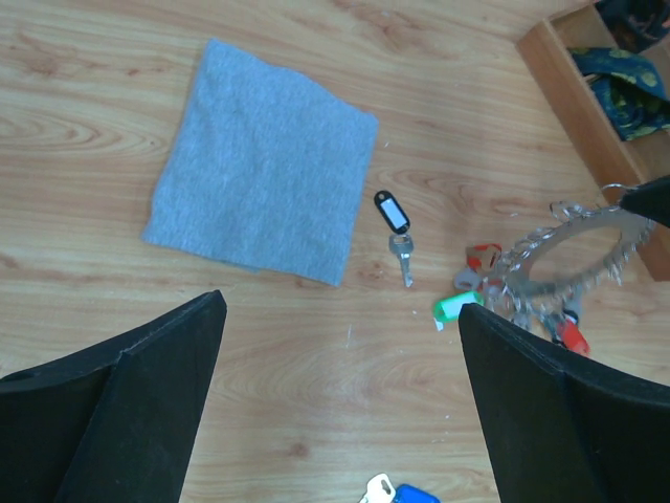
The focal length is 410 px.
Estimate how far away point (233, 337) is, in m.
0.345
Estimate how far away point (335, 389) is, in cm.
36.1
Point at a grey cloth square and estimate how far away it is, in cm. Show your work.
Location: (259, 189)
Edge pixels: (176, 139), (361, 193)
Size in pixels = sqrt((361 - 176)**2 + (193 - 139)**2) = 193 px
Actual size ~ 16.7 cm
Depth = focal length * actual size / size in pixels = 410 * 16.7 / 193 = 35.5 cm
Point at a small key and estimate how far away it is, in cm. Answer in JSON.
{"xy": [401, 245], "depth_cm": 40.7}
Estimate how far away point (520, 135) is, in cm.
48.4
